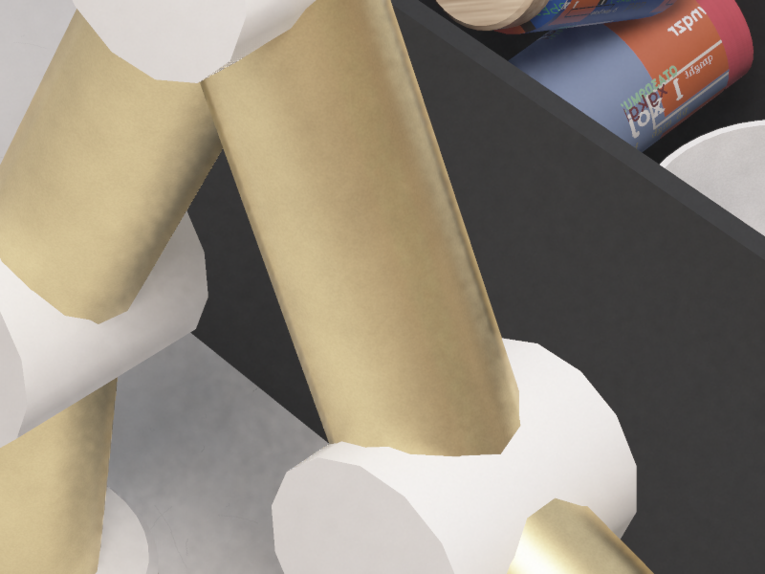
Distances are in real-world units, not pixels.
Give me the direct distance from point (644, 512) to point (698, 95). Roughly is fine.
Approx. 235 millimetres.
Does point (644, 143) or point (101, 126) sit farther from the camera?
Point (644, 143).
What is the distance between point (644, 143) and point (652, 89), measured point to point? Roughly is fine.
Approx. 26 millimetres.
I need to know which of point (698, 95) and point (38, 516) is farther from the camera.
Point (698, 95).
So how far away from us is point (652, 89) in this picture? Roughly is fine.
Approx. 1256 millimetres.
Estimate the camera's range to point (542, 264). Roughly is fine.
Approx. 1101 millimetres.
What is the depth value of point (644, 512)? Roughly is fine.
Approx. 1114 millimetres.
